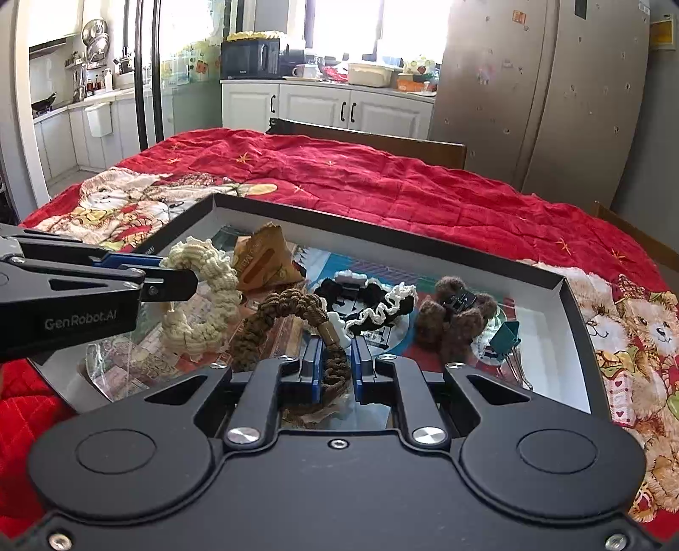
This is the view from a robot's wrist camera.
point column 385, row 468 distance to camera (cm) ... 4.8
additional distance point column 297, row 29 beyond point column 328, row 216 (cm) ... 149.4
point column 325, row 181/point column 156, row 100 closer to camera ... point column 325, row 181
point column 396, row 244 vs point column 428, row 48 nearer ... point column 396, row 244
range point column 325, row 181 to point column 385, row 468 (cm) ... 38.8
